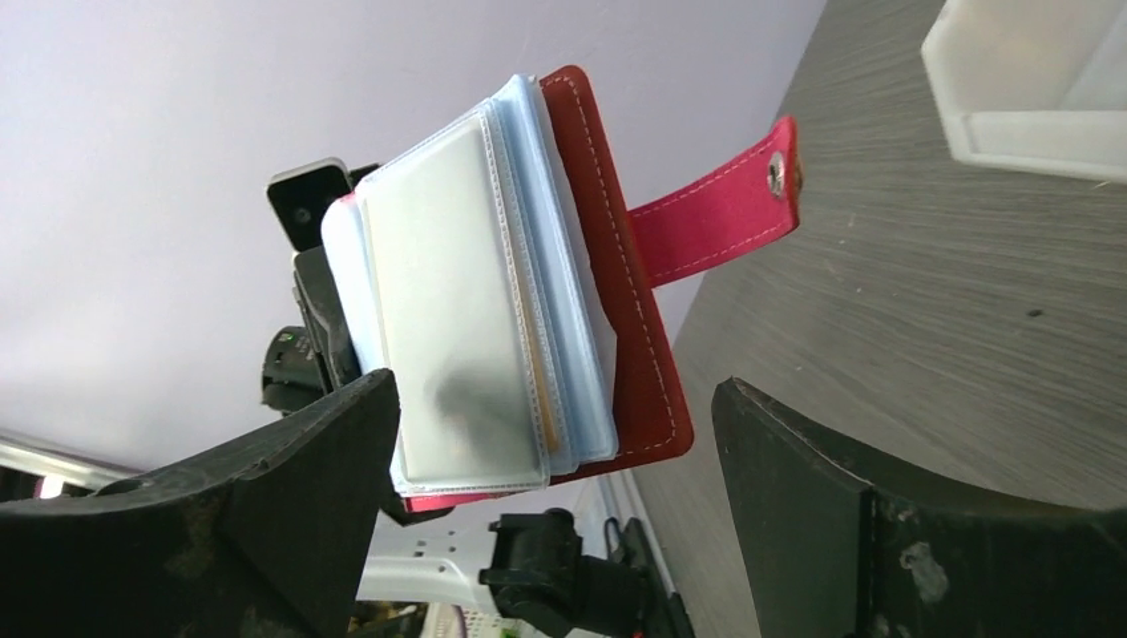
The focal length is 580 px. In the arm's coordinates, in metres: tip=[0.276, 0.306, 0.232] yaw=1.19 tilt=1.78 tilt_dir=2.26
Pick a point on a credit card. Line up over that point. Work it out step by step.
Credit card: at (537, 384)
Where the gripper would land: (554, 385)
Error right in the picture ≈ 0.004 m
Error up in the picture ≈ -0.011 m
Picture right, in the arm's axes = (cos(yaw), sin(yaw)) = (cos(1.19), sin(1.19)) = (0.372, 0.928)
Picture up, in the arm's axes = (-sin(yaw), cos(yaw)) = (-0.928, 0.372)
Move = error right × picture right + error up × picture up = 0.004 × (0.372, 0.928) + (-0.011) × (-0.928, 0.372) = (0.012, 0.000) m
New position = tip + move = (0.276, 0.306) + (0.012, 0.000) = (0.288, 0.306) m
Length of the move = √(0.012² + 0.000²) = 0.012 m
Already lined up (within 0.02 m)? 0.012 < 0.02, so yes
